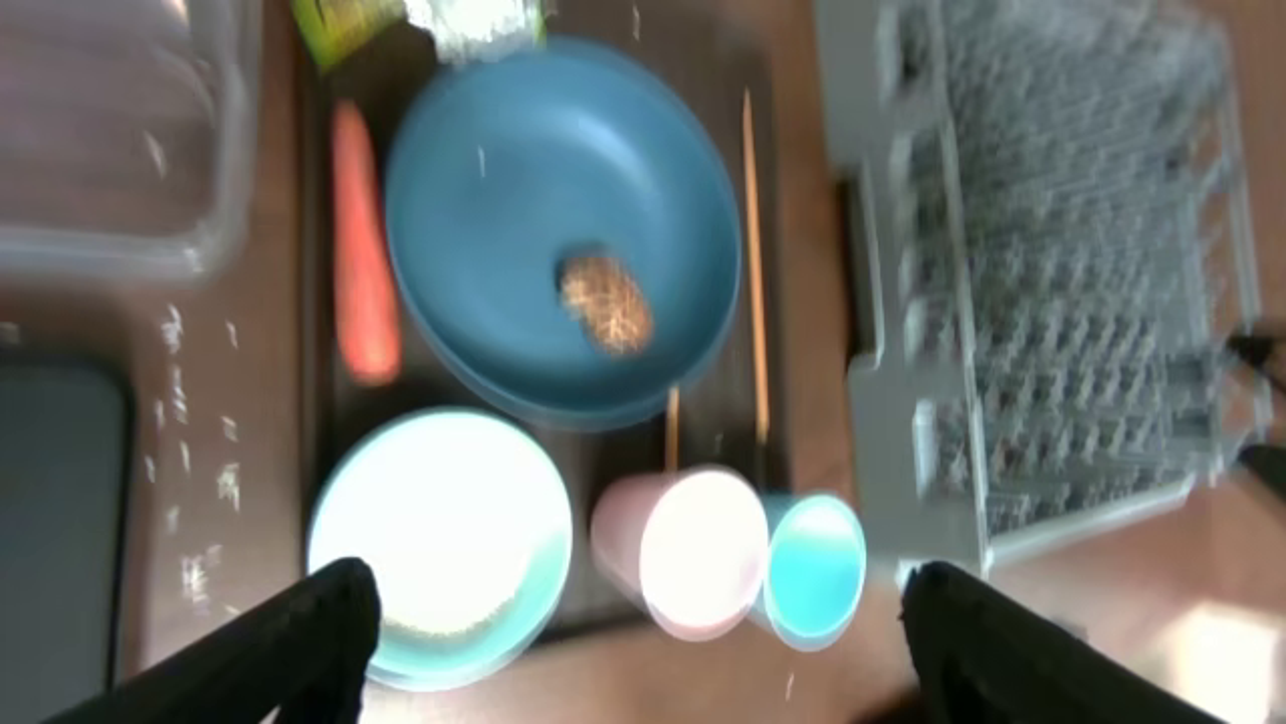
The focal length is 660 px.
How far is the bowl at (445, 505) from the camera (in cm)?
31.6
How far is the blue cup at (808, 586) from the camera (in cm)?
37.8
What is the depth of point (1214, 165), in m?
0.688
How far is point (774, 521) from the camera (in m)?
0.358
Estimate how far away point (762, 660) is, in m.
0.445
